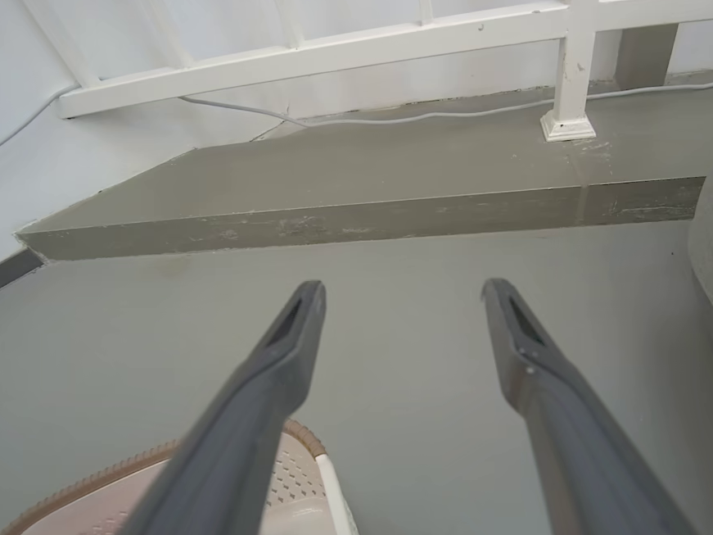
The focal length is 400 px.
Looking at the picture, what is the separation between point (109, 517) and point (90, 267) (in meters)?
0.589

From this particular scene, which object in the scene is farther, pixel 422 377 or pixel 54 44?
pixel 54 44

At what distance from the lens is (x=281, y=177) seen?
28.10 inches

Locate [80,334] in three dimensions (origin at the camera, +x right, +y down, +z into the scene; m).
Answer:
(-0.441, 0.108, 0.671)

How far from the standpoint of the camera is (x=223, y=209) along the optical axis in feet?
2.251

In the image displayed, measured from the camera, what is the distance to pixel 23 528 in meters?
0.316

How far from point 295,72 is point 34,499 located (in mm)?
644

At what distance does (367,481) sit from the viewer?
400 mm

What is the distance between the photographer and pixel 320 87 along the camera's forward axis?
0.847m

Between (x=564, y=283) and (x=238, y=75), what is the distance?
565mm

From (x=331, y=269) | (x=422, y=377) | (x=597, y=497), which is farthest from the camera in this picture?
(x=331, y=269)

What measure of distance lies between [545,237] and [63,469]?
692mm

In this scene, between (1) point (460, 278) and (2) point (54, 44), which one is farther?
(2) point (54, 44)

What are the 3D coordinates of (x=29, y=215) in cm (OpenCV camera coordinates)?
(-62.8, -10.1, 80.2)

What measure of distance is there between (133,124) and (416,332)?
70.1cm

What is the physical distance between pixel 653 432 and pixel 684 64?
678mm

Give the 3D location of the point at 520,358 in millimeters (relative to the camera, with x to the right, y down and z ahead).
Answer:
(33, 19, 80)

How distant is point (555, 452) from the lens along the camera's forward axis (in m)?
0.065

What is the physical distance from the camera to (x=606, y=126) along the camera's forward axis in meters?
0.592

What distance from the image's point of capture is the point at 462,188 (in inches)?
22.45

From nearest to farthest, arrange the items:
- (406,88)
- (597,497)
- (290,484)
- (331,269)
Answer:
(597,497), (290,484), (331,269), (406,88)

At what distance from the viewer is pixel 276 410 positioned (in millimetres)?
79

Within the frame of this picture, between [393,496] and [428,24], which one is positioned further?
[428,24]
